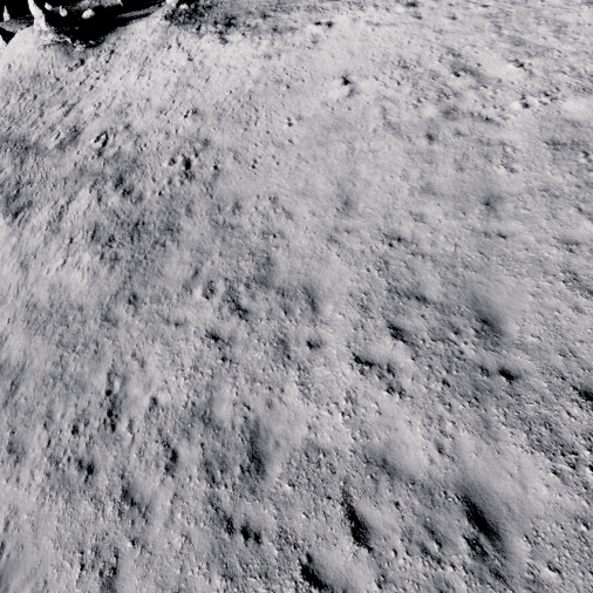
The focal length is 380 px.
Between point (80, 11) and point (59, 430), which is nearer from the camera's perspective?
point (59, 430)

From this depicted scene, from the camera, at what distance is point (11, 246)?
52.6ft

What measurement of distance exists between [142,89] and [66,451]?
24144 millimetres

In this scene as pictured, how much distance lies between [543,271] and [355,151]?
7.75 metres

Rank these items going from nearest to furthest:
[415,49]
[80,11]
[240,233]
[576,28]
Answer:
1. [240,233]
2. [576,28]
3. [415,49]
4. [80,11]

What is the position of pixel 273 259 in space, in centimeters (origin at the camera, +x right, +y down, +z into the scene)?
(-74, -114, 1154)

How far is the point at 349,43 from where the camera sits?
19.8 meters

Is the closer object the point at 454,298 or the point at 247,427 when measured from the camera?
the point at 247,427

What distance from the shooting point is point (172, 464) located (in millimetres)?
8050

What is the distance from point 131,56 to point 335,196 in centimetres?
2954

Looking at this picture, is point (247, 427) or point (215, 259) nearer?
point (247, 427)

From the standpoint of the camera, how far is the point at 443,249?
1030cm

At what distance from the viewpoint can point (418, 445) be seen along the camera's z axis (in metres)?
7.21

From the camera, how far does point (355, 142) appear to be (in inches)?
567

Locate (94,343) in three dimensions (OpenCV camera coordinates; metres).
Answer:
(-6.15, 1.44, 11.06)

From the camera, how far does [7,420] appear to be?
997 centimetres

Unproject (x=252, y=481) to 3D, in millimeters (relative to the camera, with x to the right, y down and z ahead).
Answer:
(-893, 3657, 7471)

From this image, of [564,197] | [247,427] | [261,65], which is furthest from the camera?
[261,65]

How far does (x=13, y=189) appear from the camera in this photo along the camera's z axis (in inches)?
780

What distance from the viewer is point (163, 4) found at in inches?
2308

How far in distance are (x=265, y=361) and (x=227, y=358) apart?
1038 millimetres

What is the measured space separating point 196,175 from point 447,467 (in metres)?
14.0

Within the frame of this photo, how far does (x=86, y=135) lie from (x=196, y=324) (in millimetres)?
18483
